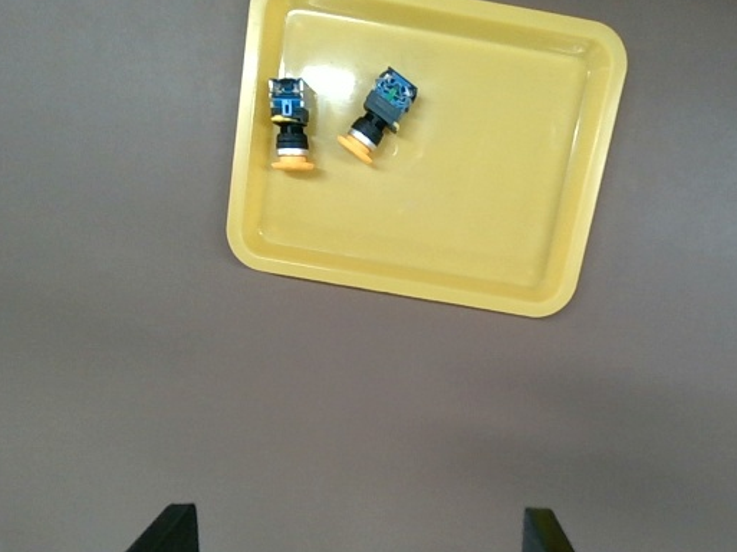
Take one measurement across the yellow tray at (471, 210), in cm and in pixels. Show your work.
Actual size ≈ 33.3 cm
Opposite edges: (241, 112), (600, 177)
Size in the image = √((600 − 241)² + (177 − 112)²) = 365 px
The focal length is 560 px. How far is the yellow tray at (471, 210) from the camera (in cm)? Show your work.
Distance from the camera = focal length × actual size ÷ size in the image = 560 × 33.3 ÷ 365 = 51.1 cm
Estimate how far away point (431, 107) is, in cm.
52.0
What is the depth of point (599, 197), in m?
0.534
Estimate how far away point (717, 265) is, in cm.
54.5
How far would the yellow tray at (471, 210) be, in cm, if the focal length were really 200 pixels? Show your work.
Distance from the camera = focal length × actual size ÷ size in the image = 200 × 33.3 ÷ 365 = 18.2 cm
